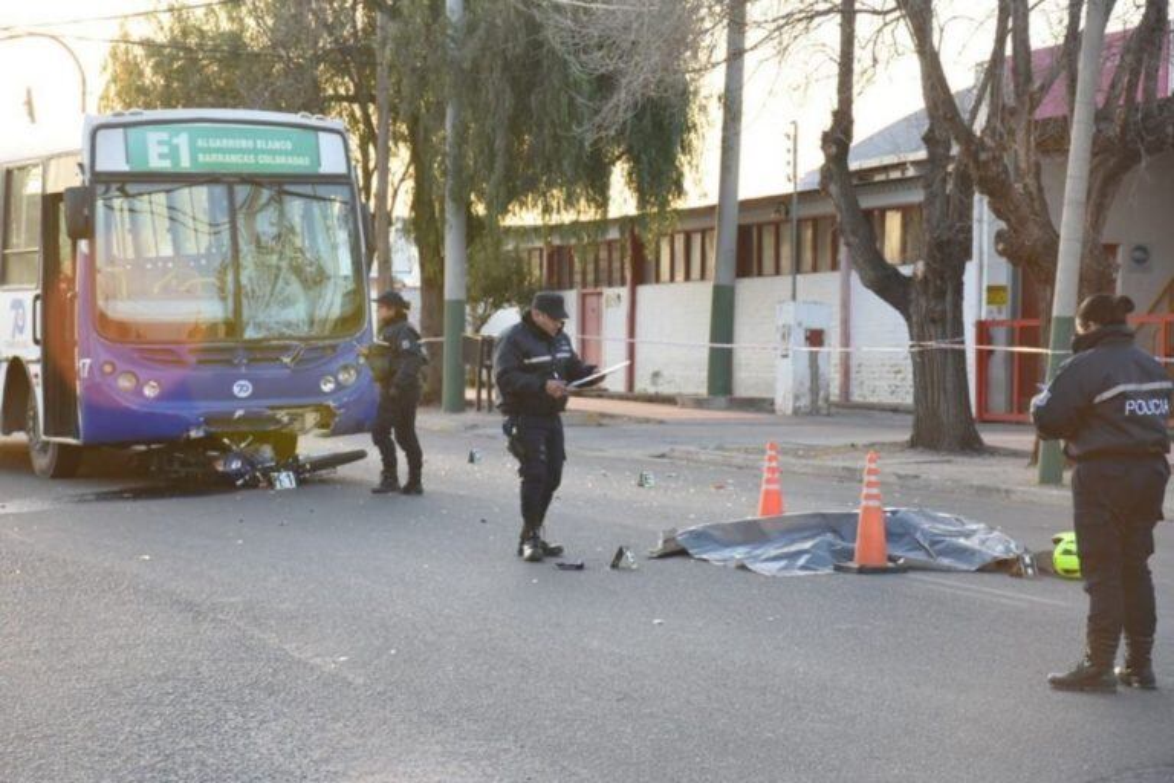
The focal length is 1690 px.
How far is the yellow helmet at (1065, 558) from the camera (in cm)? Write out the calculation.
Edges: (1063, 531), (1068, 578)
Actual size ≈ 29.5 cm
Size in the image = √((1068 - 1063)² + (578 - 531)²) = 47 px
Distance from the camera = focal length · actual size / size in the image = 1690 · 29.5 / 47 = 1060.7 cm
